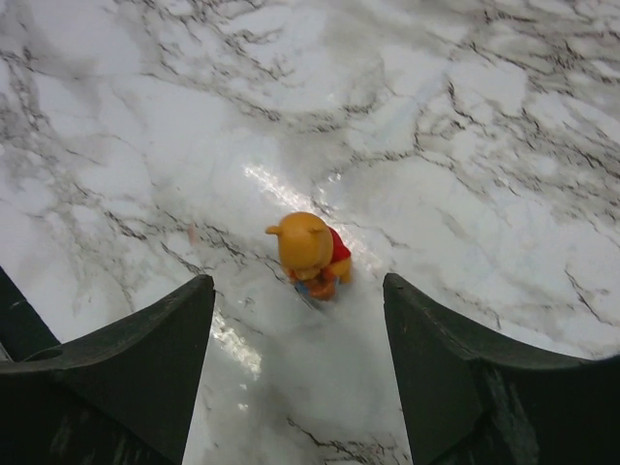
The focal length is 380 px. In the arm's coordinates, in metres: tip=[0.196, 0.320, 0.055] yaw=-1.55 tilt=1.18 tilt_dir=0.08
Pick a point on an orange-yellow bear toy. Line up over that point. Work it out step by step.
Orange-yellow bear toy: at (315, 259)
Where the gripper would land: (305, 292)
Error right in the image ≈ 0.008 m
Error up in the image ≈ 0.009 m
Image right, in the arm's axes = (cos(yaw), sin(yaw)) = (cos(-1.55), sin(-1.55)) = (0.021, -1.000)
Image up, in the arm's axes = (-sin(yaw), cos(yaw)) = (1.000, 0.021)
Move = error right · image right + error up · image up = 0.008 · (0.021, -1.000) + 0.009 · (1.000, 0.021) = (0.009, -0.008) m
New position = tip + move = (0.196, 0.320) + (0.009, -0.008) = (0.205, 0.312) m
Distance to move = √(0.009² + (-0.008)²) = 0.012 m
Lined up before the move (within 0.02 m)? 0.012 < 0.02, so yes
